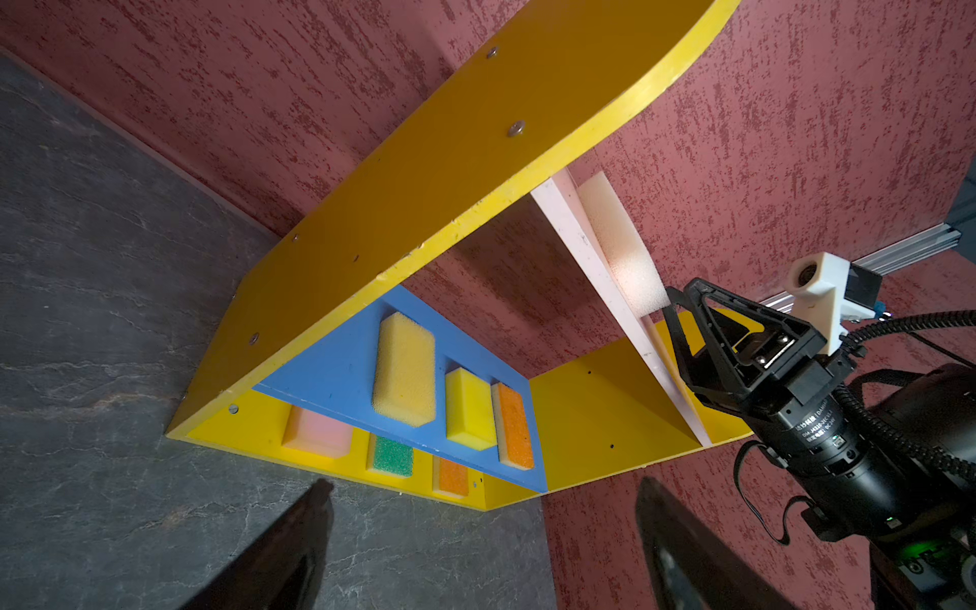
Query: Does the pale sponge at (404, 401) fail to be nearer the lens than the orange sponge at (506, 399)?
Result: no
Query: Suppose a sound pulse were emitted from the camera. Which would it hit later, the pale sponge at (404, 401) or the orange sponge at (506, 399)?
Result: the orange sponge
